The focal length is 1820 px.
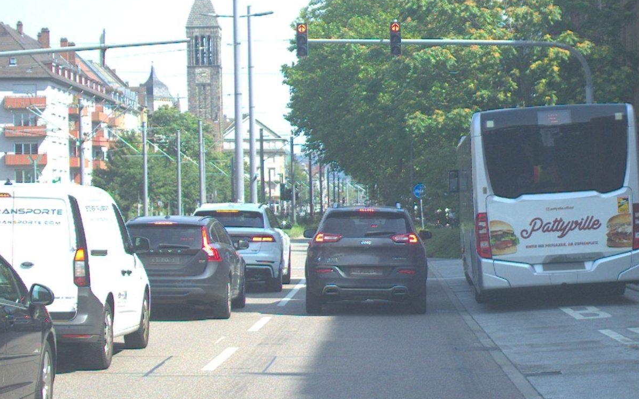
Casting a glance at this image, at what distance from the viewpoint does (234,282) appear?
25.5 meters

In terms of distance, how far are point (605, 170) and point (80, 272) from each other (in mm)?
11719

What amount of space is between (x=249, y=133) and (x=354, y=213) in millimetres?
38805

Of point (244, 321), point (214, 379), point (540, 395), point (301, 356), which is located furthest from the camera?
point (244, 321)

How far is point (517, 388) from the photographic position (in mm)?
15736

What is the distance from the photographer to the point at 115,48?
4434 cm

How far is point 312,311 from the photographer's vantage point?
27981 mm

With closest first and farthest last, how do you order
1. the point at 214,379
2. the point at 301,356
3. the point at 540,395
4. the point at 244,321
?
the point at 540,395
the point at 214,379
the point at 301,356
the point at 244,321

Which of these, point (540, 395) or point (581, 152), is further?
point (581, 152)

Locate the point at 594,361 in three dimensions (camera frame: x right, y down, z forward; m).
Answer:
(2.76, 1.61, 18.18)

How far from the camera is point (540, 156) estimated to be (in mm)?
26898

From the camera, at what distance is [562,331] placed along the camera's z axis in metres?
22.4

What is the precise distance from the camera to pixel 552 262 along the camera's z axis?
2680 cm

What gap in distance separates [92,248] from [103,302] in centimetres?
52

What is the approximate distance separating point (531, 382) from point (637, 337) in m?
4.67

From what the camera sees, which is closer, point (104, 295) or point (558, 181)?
point (104, 295)

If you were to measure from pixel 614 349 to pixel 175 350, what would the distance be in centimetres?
482

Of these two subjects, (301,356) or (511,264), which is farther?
(511,264)

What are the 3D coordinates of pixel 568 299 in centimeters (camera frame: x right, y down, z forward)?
(405, 161, 2943)

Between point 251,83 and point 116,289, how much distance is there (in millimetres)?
48534

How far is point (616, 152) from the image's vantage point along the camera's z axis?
2677 centimetres

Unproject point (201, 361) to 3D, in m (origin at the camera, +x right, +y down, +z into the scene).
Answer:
(-1.21, 1.65, 18.69)

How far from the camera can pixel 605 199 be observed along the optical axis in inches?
1053
